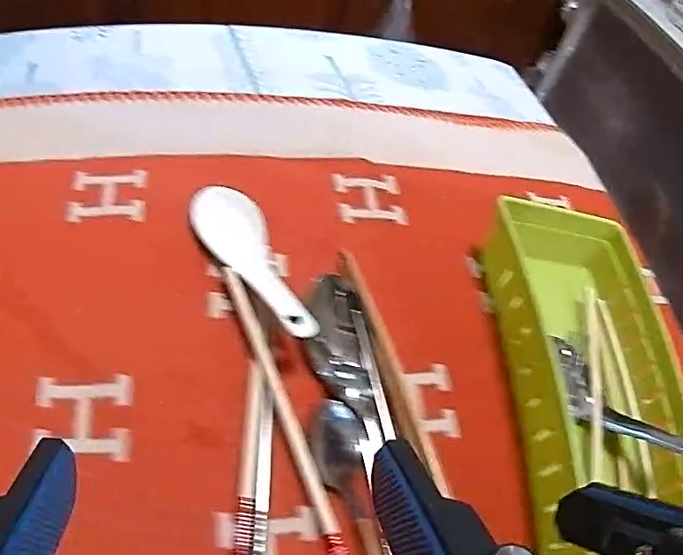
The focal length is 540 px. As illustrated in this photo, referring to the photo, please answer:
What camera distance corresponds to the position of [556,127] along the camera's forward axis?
0.514 metres

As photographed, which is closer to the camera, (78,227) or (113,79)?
(78,227)

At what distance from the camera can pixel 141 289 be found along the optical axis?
0.284 m

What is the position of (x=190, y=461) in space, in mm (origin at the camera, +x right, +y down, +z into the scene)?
(-69, 86, 238)

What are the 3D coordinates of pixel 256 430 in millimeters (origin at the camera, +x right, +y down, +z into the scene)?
(-40, 74, 253)

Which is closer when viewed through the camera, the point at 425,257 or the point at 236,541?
the point at 236,541

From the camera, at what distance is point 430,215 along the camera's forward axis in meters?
0.384

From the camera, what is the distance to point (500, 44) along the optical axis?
95.1 cm

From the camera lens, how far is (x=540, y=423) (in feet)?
0.926

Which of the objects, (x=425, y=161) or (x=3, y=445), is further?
(x=425, y=161)

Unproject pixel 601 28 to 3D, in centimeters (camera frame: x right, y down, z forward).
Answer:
(48.6, -43.6, 81.8)

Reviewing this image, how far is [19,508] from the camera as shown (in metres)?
0.077

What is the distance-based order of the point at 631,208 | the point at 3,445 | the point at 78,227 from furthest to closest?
1. the point at 631,208
2. the point at 78,227
3. the point at 3,445

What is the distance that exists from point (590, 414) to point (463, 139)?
254 millimetres

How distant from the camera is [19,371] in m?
0.235

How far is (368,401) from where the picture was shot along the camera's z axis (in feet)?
0.902

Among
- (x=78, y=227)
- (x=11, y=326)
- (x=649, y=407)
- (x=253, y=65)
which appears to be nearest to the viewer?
(x=11, y=326)

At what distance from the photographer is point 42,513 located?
3.32 inches

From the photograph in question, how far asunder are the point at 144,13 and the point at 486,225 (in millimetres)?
631

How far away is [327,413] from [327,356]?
0.030m

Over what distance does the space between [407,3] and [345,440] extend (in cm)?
80.0

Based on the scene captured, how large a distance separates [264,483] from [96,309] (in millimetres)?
129

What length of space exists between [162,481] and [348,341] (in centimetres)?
11.9
